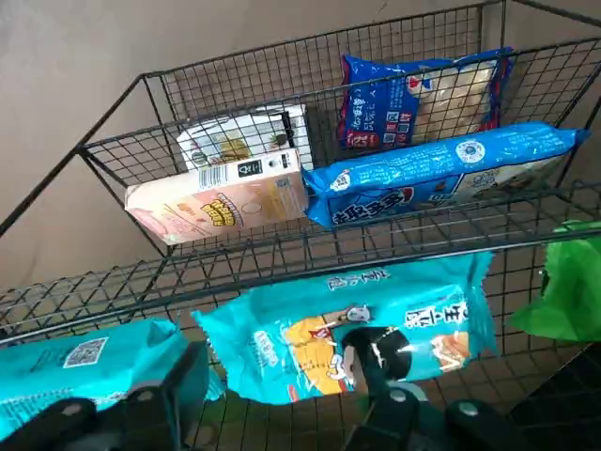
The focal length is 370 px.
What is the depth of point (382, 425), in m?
0.085
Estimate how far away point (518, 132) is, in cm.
29.6
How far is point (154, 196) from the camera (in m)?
0.310
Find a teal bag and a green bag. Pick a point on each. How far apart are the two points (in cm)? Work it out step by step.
Teal bag: at (280, 340), depth ~ 14.3 cm
Green bag: at (566, 310), depth ~ 14.5 cm
Gap across the image ~ 11.6 cm
Depth gap = 14.5 - 14.3 = 0.2 cm
Straight-line distance = sqrt(gap across the image**2 + depth gap**2) = sqrt(11.6**2 + 0.2**2) = 11.6 cm
